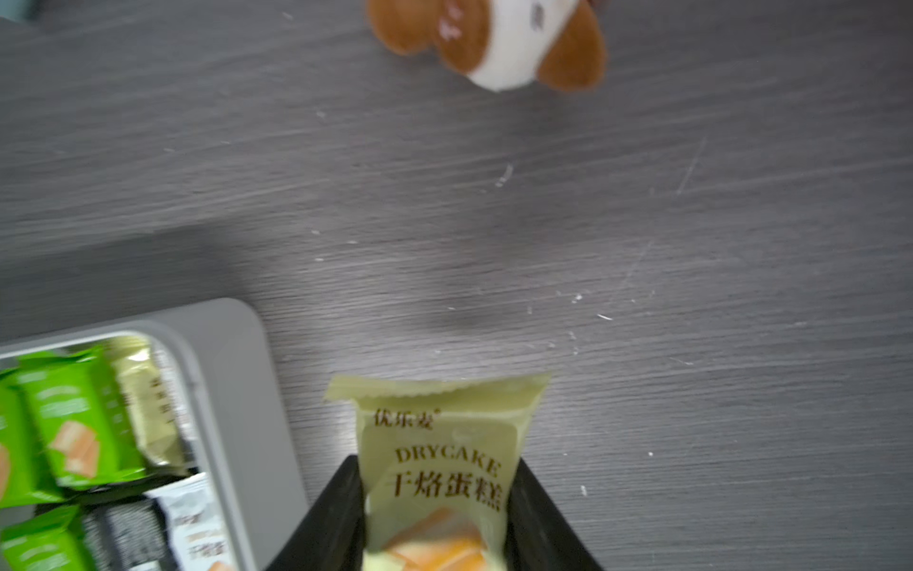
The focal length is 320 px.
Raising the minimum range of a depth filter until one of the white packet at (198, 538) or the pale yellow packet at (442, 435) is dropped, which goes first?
the pale yellow packet
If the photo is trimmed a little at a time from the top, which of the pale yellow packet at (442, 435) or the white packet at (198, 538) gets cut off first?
the pale yellow packet
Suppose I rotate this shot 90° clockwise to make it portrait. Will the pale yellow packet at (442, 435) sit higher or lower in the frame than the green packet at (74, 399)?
lower
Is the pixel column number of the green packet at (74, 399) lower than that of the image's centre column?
yes
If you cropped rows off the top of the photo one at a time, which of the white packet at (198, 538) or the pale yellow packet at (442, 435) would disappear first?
the pale yellow packet
